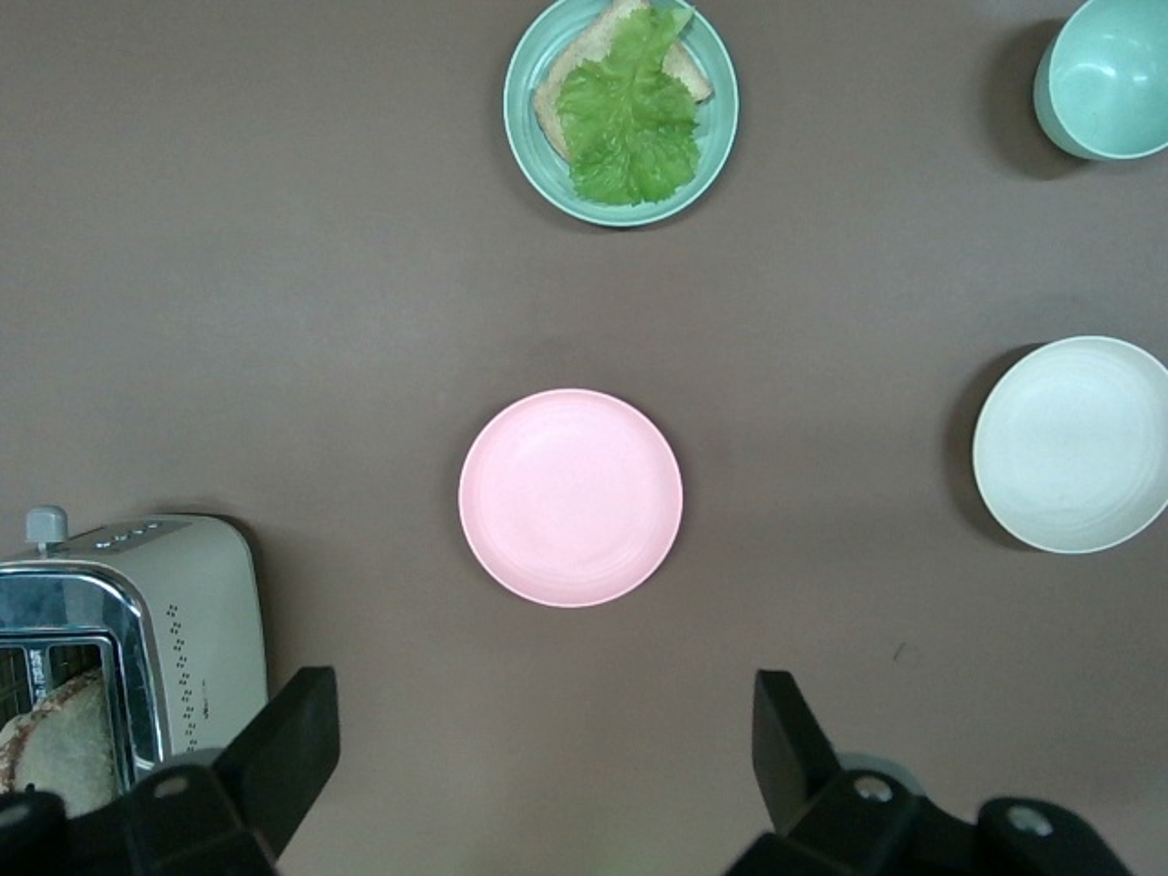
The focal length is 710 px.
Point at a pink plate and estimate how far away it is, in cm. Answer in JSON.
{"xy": [570, 491], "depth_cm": 65.1}
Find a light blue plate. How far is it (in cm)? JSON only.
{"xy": [517, 99], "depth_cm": 59.6}
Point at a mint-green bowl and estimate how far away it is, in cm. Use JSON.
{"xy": [1101, 83], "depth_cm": 59.8}
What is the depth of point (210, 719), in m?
0.558
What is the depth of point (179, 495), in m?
0.649
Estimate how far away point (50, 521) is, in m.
0.526
